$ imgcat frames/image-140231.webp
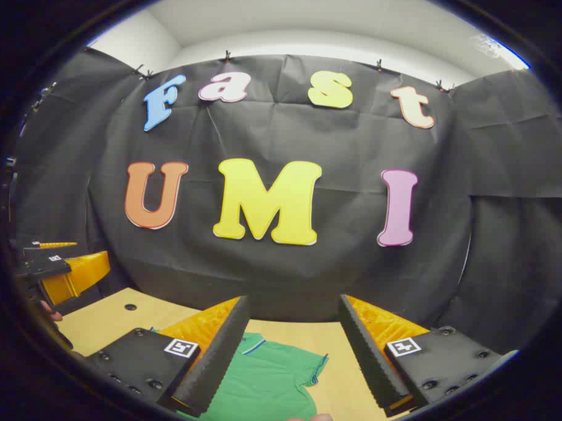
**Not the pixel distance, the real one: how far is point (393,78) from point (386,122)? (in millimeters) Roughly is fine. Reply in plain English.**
Taking depth into account, point (393,78) and point (386,122) are 509 mm apart.

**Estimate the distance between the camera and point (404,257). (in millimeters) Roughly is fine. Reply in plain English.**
Point (404,257) sits 621 mm from the camera.

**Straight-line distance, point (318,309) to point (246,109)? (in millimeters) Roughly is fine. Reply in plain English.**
The direct distance between point (318,309) and point (246,109) works out to 944 mm.

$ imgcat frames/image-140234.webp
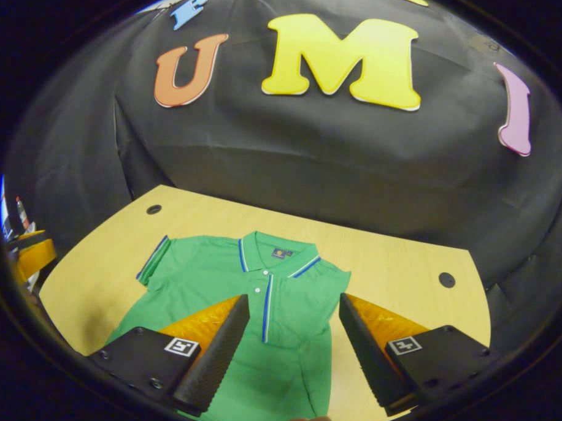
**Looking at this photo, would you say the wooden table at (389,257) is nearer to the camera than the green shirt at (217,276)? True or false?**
False.

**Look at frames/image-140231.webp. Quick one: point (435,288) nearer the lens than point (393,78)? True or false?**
True.

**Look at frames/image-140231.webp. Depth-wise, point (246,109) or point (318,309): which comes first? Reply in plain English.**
Looking at point (246,109) and point (318,309), what sits nearer the lens is point (318,309).

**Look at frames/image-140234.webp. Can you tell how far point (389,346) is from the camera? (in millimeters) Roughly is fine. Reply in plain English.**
The scene depth at point (389,346) is 59 mm.

